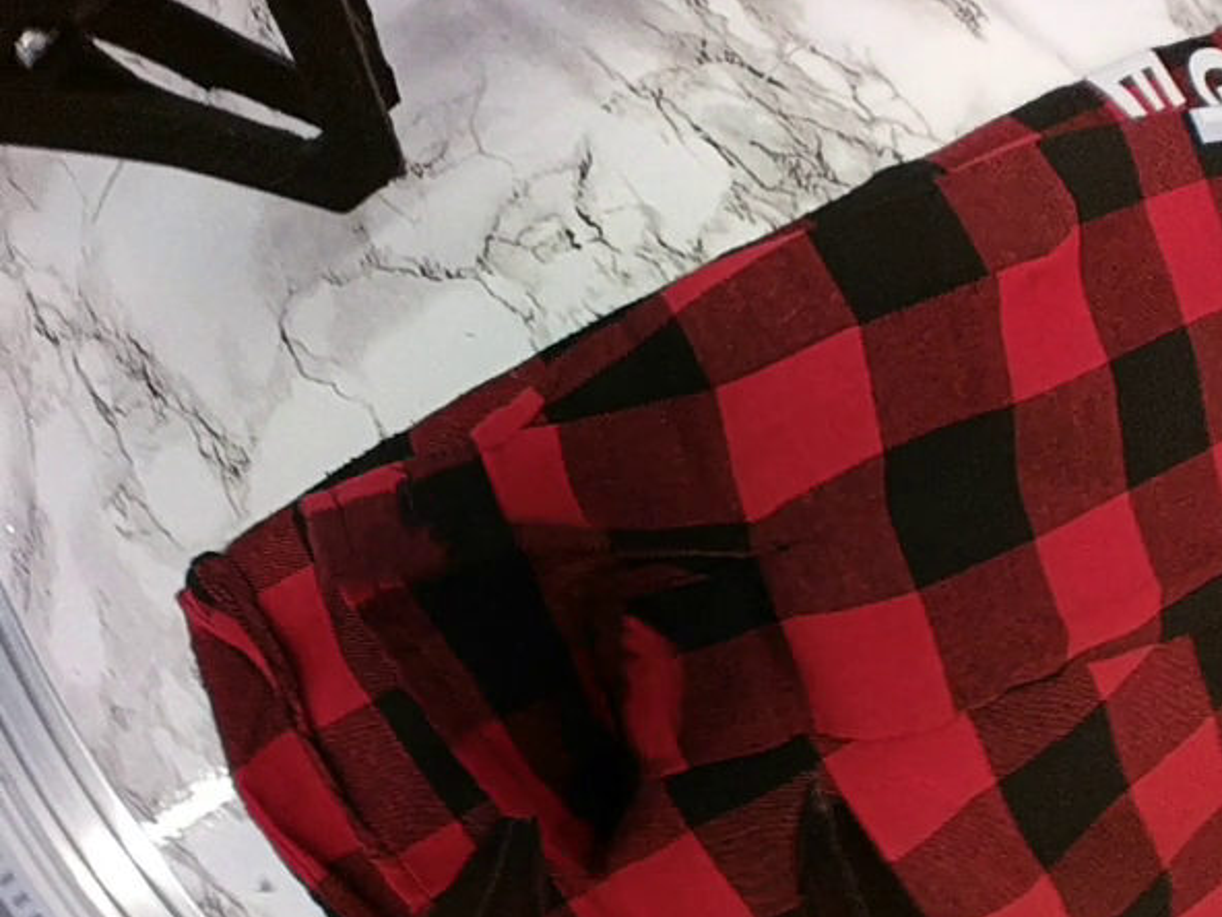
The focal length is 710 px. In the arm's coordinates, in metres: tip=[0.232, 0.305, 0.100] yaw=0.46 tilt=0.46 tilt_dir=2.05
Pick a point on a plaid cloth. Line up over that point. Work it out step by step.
Plaid cloth: pixel (915, 515)
Spot straight below the gripper: (651, 699)
Offset right in the picture ≈ 0.067 m
Offset up in the picture ≈ 0.045 m
Picture right, in the arm's axes = (cos(yaw), sin(yaw)) = (cos(0.46), sin(0.46)) = (0.896, 0.444)
Picture up, in the arm's axes = (-sin(yaw), cos(yaw)) = (-0.444, 0.896)
Move = offset right × picture right + offset up × picture up = 0.067 × (0.896, 0.444) + 0.045 × (-0.444, 0.896) = (0.040, 0.070) m
Target = tip + move = (0.232, 0.305) + (0.040, 0.070) = (0.272, 0.375) m
Distance to move = √(0.040² + 0.070²) = 0.081 m
Lined up before moving (within 0.02 m)? 0.081 ≥ 0.02, so no
